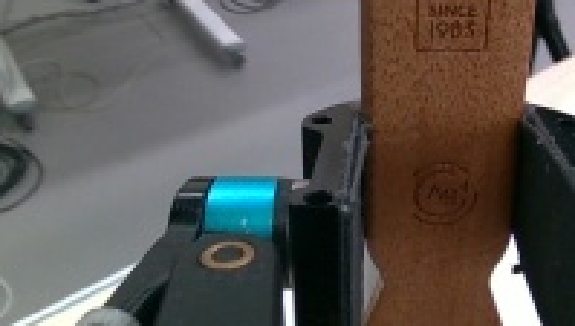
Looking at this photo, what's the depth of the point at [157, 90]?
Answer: 1.765 metres
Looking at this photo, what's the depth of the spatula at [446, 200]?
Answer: 0.090 metres
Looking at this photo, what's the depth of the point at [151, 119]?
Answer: 1.669 metres
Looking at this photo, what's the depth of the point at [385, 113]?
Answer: 0.086 metres
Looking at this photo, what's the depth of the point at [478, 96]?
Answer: 0.085 metres
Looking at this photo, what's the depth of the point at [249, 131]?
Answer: 1.628 metres
